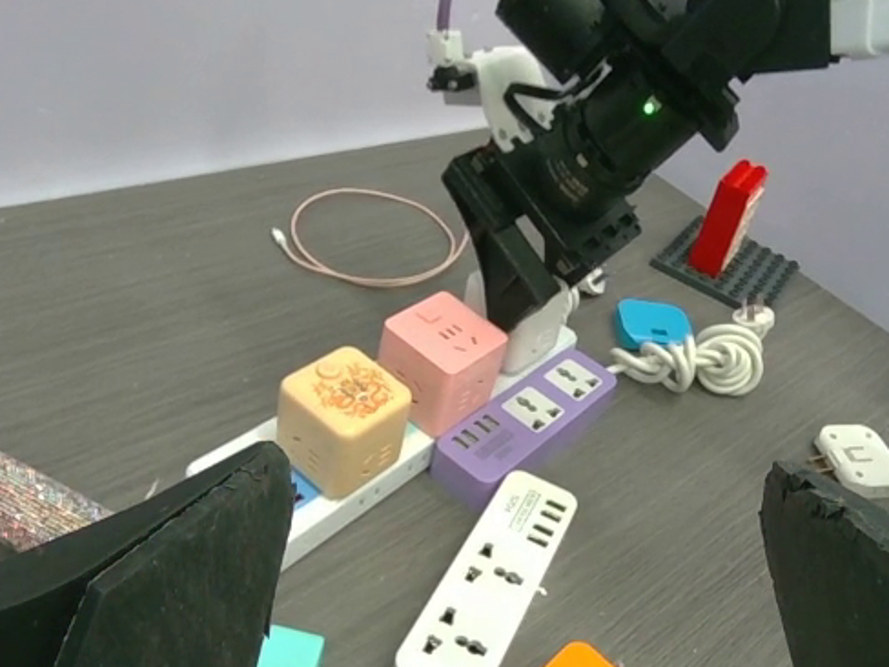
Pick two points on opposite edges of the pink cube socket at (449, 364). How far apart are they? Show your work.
True size ≈ 7.9 cm
Edge pixels: (417, 302), (474, 410)
Size in the image = √((474 − 417)² + (410 − 302)²) = 122 px
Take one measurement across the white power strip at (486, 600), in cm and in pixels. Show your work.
True size ≈ 4.8 cm
Edge pixels: (441, 579), (522, 617)
Size in the image = √((522 − 441)² + (617 − 579)²) = 89 px
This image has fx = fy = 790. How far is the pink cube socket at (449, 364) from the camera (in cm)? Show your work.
Distance from the camera = focal length × true size / size in the image = 790 × 7.9 / 122 = 51.2 cm
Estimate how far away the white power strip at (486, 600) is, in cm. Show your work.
Distance from the camera = focal length × true size / size in the image = 790 × 4.8 / 89 = 42.6 cm
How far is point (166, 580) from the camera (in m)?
0.098
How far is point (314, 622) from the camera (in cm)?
42.6
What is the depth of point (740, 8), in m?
0.349
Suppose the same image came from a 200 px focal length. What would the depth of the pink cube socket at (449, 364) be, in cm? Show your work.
Distance from the camera = focal length × true size / size in the image = 200 × 7.9 / 122 = 13.0 cm
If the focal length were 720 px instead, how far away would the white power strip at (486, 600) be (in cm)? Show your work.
Distance from the camera = focal length × true size / size in the image = 720 × 4.8 / 89 = 38.8 cm
